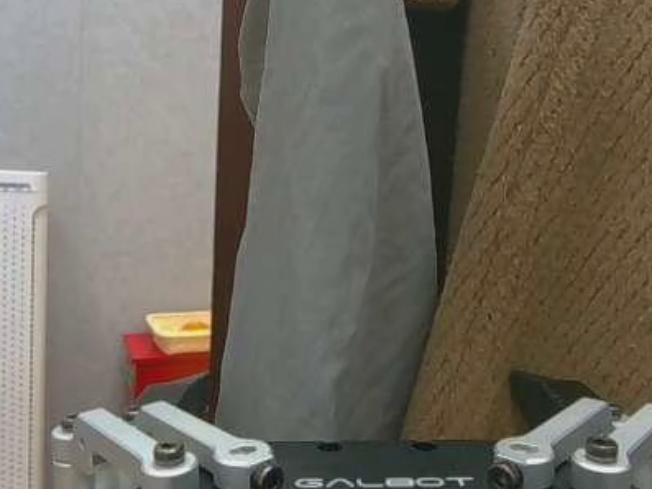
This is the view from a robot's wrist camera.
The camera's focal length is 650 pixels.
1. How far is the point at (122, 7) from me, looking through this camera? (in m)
1.74 m
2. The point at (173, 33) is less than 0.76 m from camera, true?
no
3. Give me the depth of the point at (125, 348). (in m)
1.81 m
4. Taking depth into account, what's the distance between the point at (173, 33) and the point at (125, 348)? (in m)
0.89 m
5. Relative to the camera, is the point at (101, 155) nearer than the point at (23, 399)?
no
